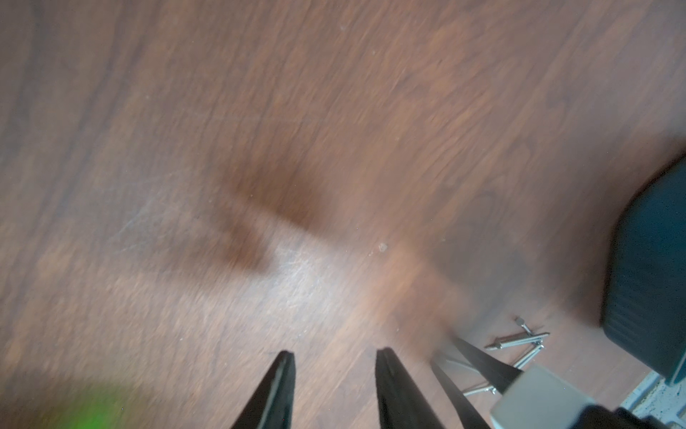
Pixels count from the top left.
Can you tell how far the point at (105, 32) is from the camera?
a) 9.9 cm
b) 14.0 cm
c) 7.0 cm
c
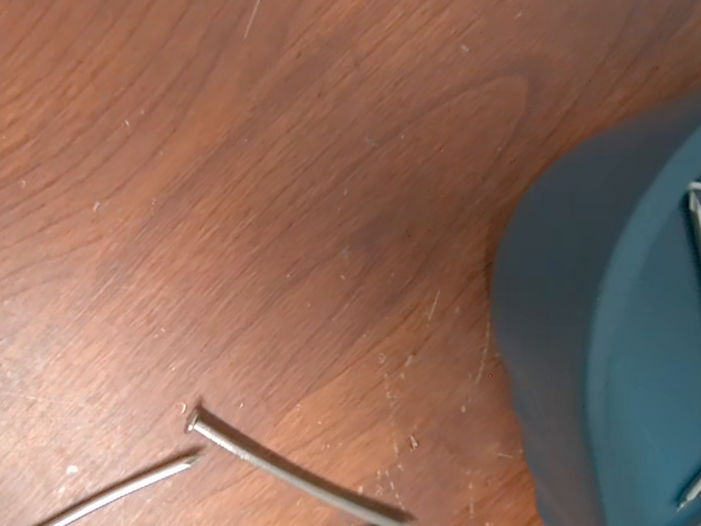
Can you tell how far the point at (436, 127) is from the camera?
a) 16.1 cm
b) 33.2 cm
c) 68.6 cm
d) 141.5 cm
a
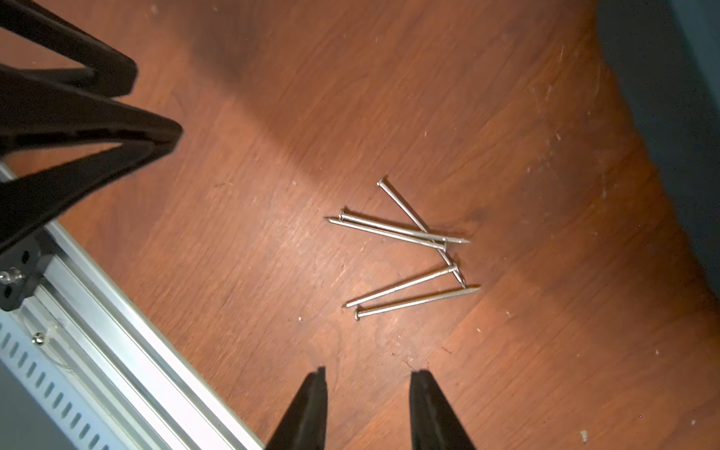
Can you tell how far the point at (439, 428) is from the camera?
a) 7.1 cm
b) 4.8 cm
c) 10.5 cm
a
